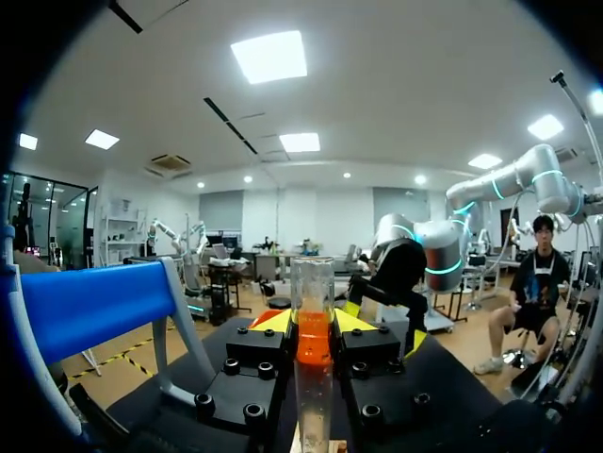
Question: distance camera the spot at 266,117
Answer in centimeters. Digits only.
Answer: 222

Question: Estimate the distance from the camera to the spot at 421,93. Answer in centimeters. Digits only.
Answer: 155

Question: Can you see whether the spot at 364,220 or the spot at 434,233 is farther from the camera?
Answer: spot at 364,220

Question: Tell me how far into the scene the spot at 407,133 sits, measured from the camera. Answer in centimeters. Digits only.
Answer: 248

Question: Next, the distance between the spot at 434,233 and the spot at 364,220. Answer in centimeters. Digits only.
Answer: 493

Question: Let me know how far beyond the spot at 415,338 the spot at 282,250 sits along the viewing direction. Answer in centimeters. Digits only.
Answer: 492

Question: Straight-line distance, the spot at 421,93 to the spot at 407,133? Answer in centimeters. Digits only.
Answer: 96

